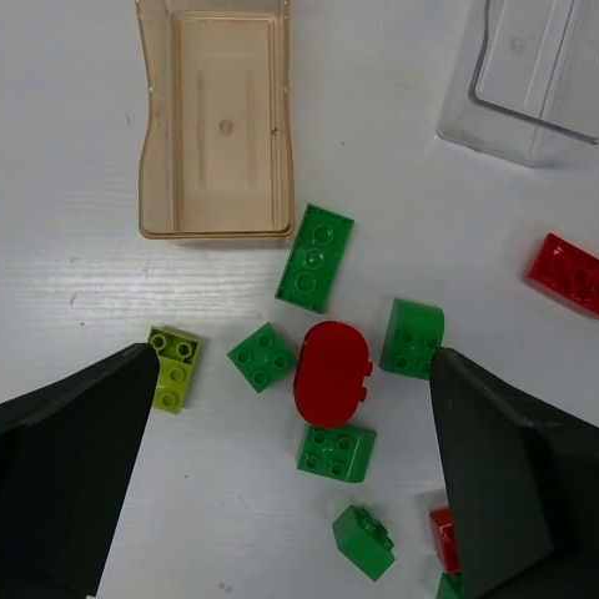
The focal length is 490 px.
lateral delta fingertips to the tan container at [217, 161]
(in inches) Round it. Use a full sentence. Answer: Laterally, the tan container at [217, 161] lies away from the gripper tips by 2 inches to the left.
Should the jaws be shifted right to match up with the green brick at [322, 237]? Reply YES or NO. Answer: YES
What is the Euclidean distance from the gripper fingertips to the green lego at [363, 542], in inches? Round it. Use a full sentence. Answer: The distance separating the green lego at [363, 542] from the fingertips is 8 inches.
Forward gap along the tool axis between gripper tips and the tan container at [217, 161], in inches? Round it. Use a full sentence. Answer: The axial distance from the jaws to the tan container at [217, 161] is 7 inches.
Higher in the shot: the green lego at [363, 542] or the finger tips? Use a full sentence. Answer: In the shot, the finger tips appear higher than the green lego at [363, 542].
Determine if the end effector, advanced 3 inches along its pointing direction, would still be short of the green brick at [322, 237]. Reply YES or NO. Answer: YES
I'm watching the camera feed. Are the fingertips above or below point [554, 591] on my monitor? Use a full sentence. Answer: The fingertips appear above point [554, 591] in the shot.
